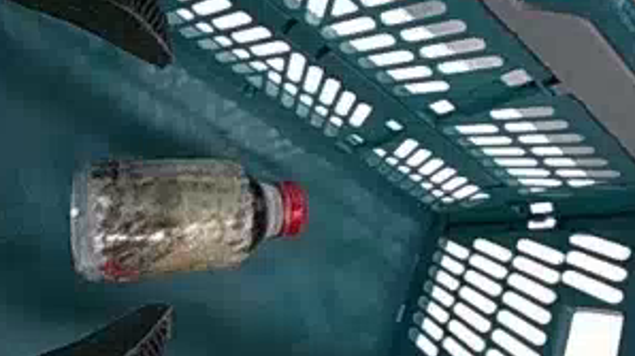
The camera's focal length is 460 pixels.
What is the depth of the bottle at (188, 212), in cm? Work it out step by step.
Physical size ≈ 6.1 cm
Edge pixels: (186, 159), (191, 270)
Size in pixels = √((191 - 186)² + (270 - 159)²) = 111 px
Depth = focal length × physical size / size in pixels = 460 × 6.1 / 111 = 25.3 cm
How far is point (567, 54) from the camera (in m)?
0.198
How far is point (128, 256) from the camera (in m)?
0.228
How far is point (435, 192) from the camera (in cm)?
39.2
